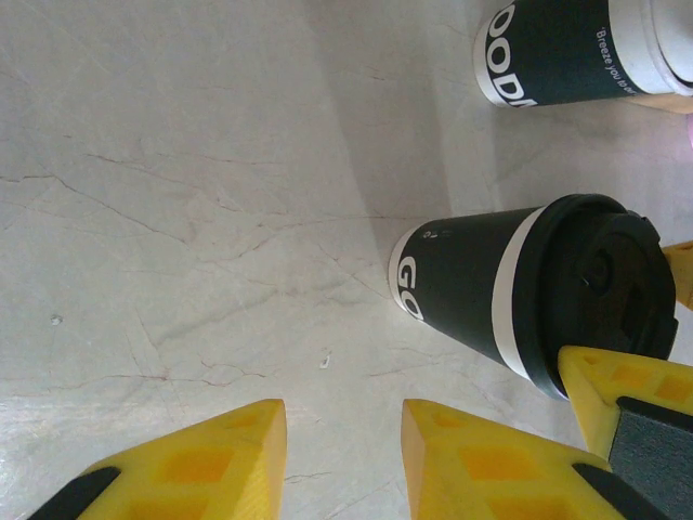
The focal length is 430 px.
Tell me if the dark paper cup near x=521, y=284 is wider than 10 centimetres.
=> No
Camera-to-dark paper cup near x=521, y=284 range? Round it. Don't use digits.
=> Sixteen centimetres
